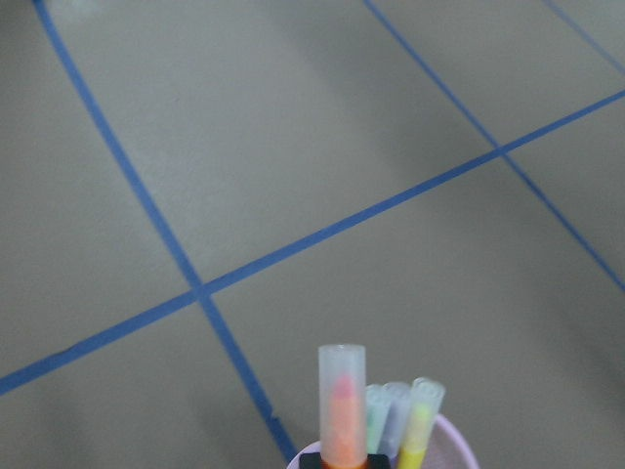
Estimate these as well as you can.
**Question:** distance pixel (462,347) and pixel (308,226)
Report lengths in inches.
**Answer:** ~6.5 inches.

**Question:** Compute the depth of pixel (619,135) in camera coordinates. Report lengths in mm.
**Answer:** ~612 millimeters.

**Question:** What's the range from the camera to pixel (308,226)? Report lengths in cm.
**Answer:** ~39.5 centimeters.

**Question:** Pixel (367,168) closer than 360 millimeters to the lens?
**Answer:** Nope.

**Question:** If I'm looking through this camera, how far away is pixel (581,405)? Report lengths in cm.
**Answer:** ~37.9 centimeters.

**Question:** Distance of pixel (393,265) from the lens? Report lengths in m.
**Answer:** ~0.399 meters.

